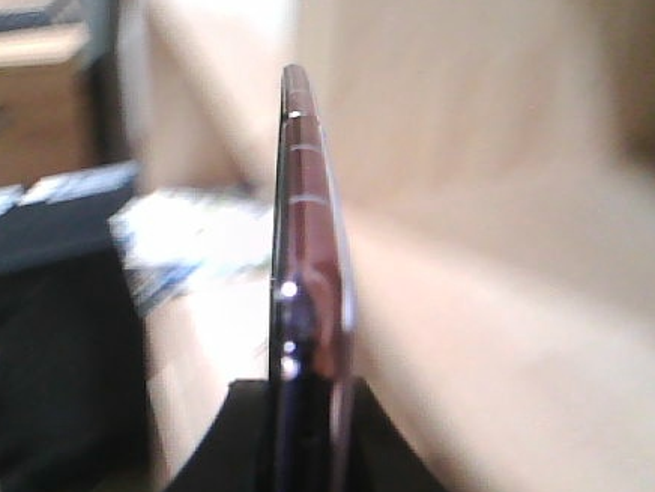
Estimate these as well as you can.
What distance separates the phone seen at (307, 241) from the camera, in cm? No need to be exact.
Approx. 10 cm
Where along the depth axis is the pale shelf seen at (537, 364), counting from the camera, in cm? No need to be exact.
Approx. 31 cm
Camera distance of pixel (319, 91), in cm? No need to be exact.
Approx. 37 cm
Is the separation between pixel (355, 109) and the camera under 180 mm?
No
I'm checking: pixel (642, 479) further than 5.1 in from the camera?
Yes
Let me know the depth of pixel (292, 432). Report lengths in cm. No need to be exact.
Approx. 9 cm
